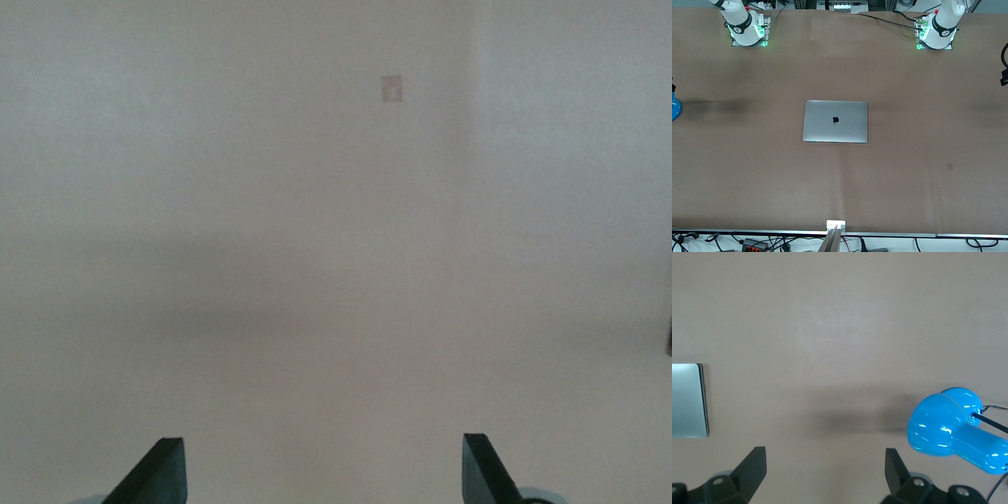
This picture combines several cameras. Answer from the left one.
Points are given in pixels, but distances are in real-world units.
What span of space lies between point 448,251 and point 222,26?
377 millimetres

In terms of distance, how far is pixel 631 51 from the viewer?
1.703ft

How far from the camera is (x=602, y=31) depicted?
0.52 m

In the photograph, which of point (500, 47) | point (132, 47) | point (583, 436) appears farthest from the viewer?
point (583, 436)

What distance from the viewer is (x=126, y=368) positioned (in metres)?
0.65

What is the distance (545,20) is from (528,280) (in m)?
0.30

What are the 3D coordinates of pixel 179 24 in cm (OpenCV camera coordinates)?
(-18.1, -26.3, 55.8)

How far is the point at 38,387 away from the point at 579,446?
0.75 m

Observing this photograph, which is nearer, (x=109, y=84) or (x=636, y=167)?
(x=636, y=167)

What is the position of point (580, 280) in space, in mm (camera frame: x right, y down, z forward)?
(306, 36, 571)

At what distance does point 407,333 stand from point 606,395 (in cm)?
27.7

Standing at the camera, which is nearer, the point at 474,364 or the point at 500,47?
the point at 500,47

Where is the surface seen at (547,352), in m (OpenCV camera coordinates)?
(0.275, 0.131, 0.591)

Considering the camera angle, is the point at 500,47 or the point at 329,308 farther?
the point at 329,308

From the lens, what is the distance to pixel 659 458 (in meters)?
0.60

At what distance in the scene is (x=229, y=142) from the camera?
0.58 metres

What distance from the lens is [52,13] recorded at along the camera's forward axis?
22.35 inches

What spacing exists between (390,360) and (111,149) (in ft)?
1.45

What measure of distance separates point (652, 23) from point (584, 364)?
40.9 cm

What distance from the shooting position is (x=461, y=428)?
0.62 m

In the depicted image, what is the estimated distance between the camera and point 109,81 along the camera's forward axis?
577 mm

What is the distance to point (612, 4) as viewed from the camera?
512 millimetres

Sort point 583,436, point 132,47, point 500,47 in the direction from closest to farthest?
point 500,47 → point 132,47 → point 583,436
